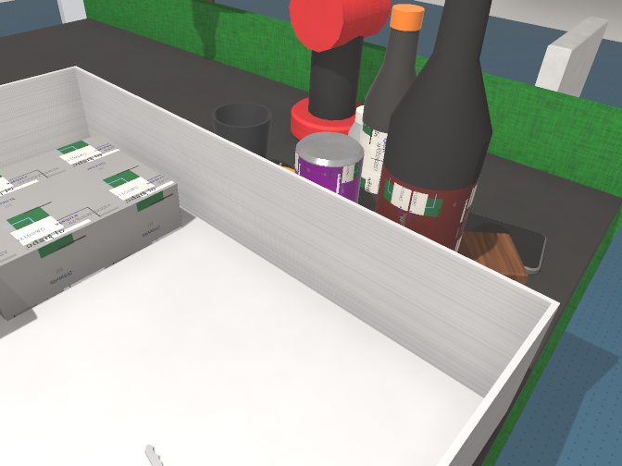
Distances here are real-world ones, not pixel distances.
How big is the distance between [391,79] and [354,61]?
203 mm

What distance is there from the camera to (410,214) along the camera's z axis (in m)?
0.403

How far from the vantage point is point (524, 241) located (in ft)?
1.901

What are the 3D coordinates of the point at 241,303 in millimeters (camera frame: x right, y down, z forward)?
(-66, 67, 484)

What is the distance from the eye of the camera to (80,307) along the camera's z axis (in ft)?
1.534

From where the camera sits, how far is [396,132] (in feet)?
1.254

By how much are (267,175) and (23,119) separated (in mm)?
346

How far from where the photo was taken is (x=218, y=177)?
0.527 meters

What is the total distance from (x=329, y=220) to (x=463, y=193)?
0.114 meters

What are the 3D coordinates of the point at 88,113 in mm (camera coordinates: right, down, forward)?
(-291, -156, 659)

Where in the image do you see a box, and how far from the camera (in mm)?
(55, 220), 475 mm

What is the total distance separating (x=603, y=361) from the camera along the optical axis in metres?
1.476

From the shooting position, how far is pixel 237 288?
501 mm

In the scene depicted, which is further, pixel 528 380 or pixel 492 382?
pixel 528 380

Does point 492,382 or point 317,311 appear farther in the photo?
point 317,311

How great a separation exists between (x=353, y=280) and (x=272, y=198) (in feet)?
0.354

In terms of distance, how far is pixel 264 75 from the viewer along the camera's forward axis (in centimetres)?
95.8
